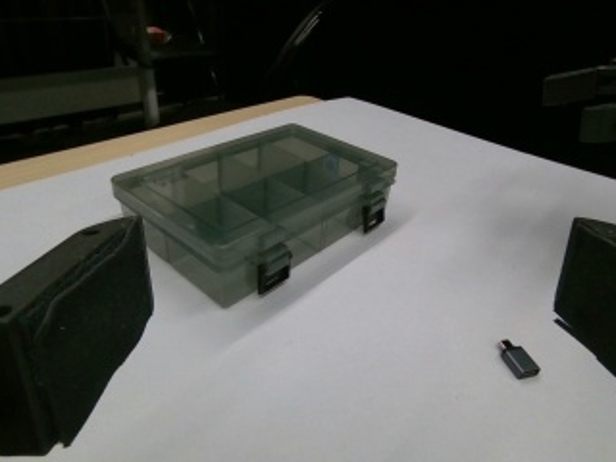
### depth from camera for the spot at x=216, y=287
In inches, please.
That's 10.6 inches.

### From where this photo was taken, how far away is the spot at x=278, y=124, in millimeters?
Around 566 millimeters.

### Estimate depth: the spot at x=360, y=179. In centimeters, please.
Approximately 33.8 centimeters.

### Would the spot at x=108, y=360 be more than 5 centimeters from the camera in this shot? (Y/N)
Y.

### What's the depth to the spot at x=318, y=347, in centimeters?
The spot at x=318, y=347 sits about 25.4 centimeters away.

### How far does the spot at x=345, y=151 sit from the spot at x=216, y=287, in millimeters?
Roughly 198 millimeters in a straight line.

